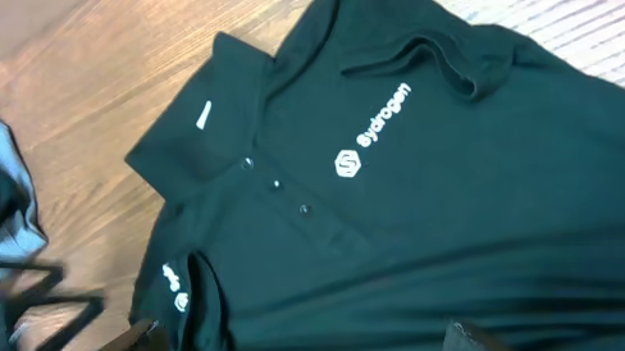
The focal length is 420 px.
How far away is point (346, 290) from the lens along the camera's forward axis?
362 millimetres

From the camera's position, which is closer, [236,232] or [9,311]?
[9,311]

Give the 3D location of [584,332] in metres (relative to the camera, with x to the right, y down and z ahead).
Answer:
(0.190, 0.110, 0.288)

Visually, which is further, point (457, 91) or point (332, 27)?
point (332, 27)

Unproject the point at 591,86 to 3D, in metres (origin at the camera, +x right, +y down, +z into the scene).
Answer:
(0.202, -0.065, 0.305)

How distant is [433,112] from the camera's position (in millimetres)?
349

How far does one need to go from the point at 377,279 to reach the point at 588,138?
0.191 meters

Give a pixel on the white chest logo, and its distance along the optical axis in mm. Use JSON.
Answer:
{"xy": [373, 130], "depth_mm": 368}

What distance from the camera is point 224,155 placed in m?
0.431

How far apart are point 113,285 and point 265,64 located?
30.8 cm

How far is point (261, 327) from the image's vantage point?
39.0 cm

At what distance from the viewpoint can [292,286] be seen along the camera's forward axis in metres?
0.383

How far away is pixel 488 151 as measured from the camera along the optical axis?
1.077 ft

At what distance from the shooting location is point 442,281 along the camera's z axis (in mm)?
330

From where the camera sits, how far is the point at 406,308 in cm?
33.9

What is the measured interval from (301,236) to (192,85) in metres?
0.211

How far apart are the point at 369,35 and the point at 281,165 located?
0.476 ft

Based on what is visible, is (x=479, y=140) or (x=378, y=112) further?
(x=378, y=112)

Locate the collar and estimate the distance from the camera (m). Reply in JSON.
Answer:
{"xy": [226, 95], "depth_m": 0.439}
